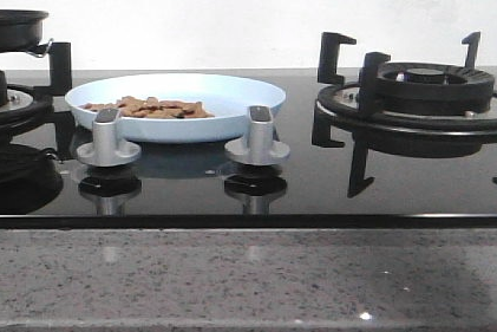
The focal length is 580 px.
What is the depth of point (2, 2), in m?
0.764
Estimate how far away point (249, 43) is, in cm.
77.0
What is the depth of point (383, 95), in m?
0.487
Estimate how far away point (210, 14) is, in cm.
76.1
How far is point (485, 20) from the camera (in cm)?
75.9
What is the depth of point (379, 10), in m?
0.757
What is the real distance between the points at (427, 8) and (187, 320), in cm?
69.4
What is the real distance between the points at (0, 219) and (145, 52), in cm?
52.4
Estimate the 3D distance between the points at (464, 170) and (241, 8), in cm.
39.4
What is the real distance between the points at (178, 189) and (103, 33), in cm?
24.1
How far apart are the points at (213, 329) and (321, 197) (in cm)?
65.1
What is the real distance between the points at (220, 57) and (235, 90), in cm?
25.0
